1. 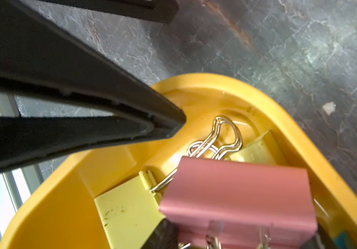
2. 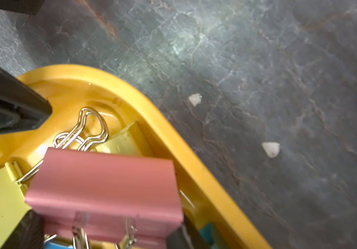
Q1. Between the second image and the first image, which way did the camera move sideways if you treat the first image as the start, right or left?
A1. right

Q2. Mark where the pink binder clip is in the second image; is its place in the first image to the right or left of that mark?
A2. right

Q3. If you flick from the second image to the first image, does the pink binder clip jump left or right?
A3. right

